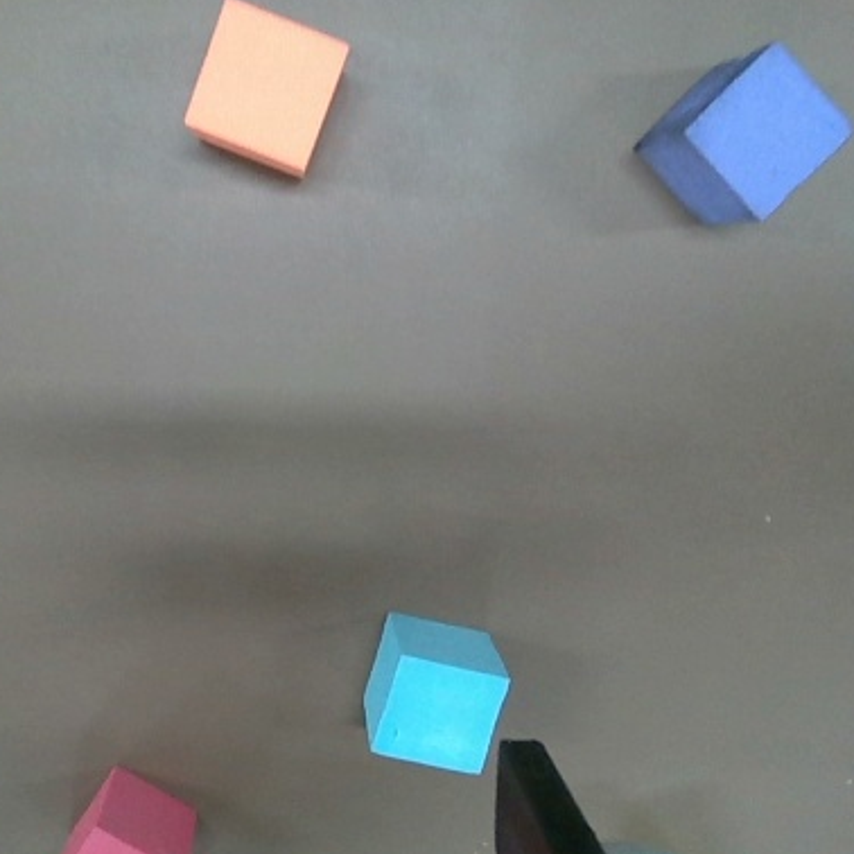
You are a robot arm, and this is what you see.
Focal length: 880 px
[request] If the wrist camera were rolled a half turn about its viewing axis before the shot, which side of the orange cube located at <263, 91> would the top block located at <755, 125> appear on, left or right?
[reply] Left.
[request] After a horizontal flip of the picture, would the top block located at <755, 125> sit further to the left or right than the orange cube located at <263, 91>?
[reply] Left.
